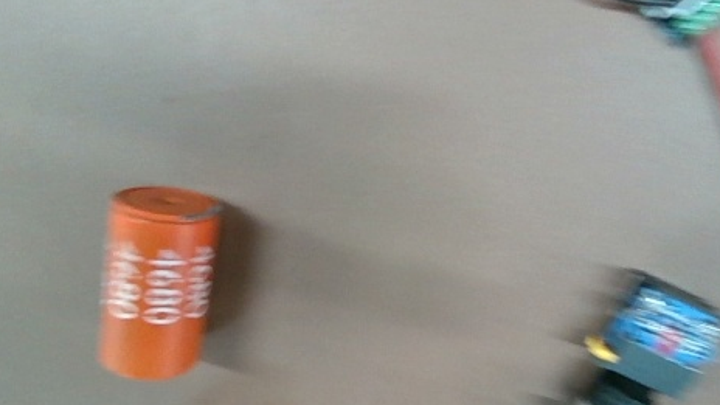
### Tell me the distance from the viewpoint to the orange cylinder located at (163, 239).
About 256 mm from the camera.

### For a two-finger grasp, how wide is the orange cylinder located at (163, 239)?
Around 45 mm, I'd say.

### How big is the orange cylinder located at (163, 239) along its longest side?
I'd guess 87 mm.

